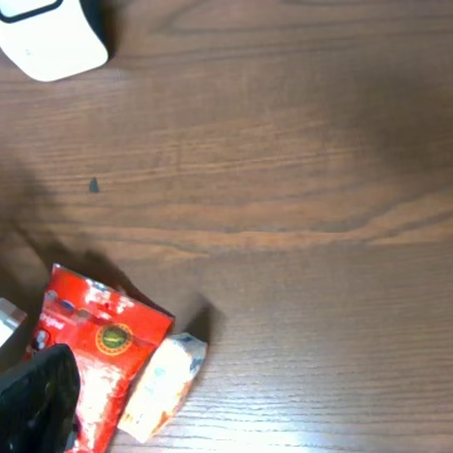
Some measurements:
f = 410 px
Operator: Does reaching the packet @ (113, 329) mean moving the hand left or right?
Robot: left
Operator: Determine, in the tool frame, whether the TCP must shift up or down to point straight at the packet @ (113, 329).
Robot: down
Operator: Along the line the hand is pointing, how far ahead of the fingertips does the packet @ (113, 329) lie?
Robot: 202 mm
